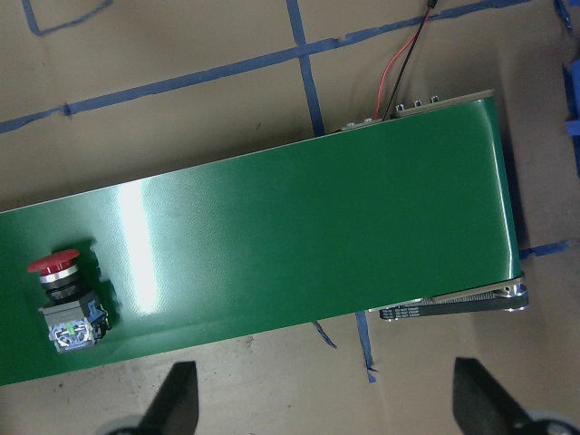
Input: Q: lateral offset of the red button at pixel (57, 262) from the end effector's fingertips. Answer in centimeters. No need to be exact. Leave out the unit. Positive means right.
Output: -20
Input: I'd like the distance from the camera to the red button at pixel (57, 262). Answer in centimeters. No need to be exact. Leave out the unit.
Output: 34
